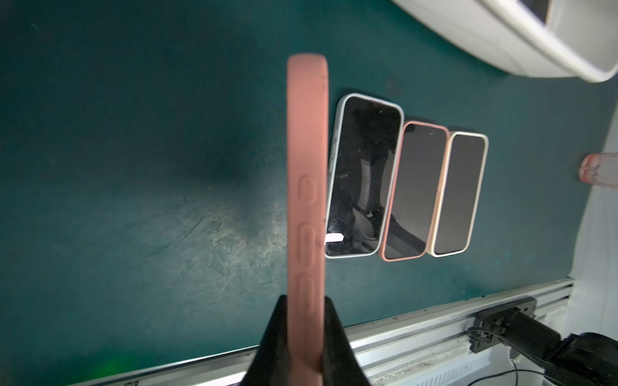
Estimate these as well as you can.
(1) Distance of the surface at 427,294 from the lens? (Unit: centimetres) Just the number.
Solution: 30.1
(2) From where the camera sits, does the surface at 67,319 lie nearer than the surface at 561,131? Write 1 for yes and 0 for no.
Solution: 1
(3) Please estimate how far the surface at 240,202 lies from the surface at 308,141. (Unit: centimetres) Just the number.
Solution: 13.1
(4) Is distance camera to the surface at 392,144 smaller than 9.3 cm? Write 1 for yes and 0 for no.
Solution: 0
(5) What's the range from the camera to the surface at 240,202? (Unit: centimetres) Just the number.
Solution: 17.9
